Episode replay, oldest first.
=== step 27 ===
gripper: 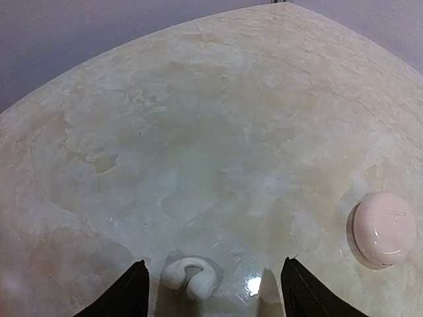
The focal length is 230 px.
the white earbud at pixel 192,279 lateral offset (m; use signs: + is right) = -0.012
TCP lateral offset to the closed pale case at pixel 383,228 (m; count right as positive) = 0.103
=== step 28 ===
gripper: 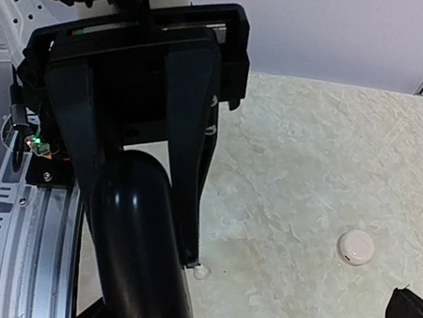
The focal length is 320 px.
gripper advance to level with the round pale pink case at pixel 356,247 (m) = 0.237
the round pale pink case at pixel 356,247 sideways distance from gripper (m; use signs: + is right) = 0.135
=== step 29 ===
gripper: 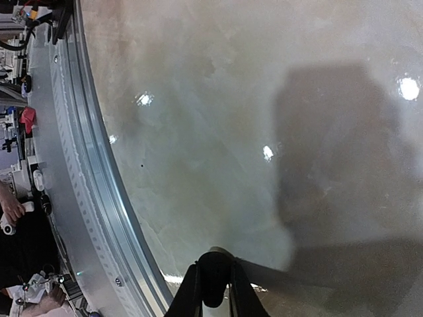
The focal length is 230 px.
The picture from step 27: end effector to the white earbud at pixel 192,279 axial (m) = 0.007
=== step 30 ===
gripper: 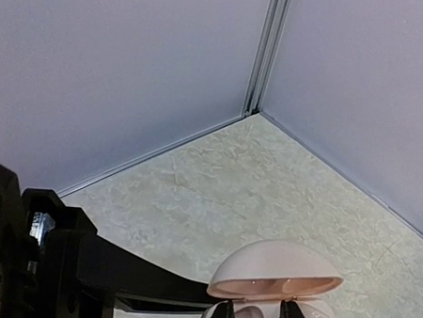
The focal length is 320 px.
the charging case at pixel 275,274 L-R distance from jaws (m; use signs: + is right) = 0.006
